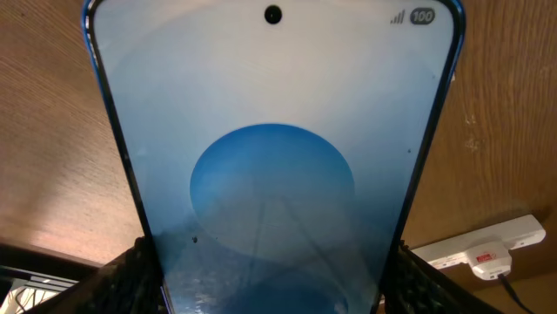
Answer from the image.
The phone vs the white adapter at (479, 248), closer to tool tip?
Answer:
The phone
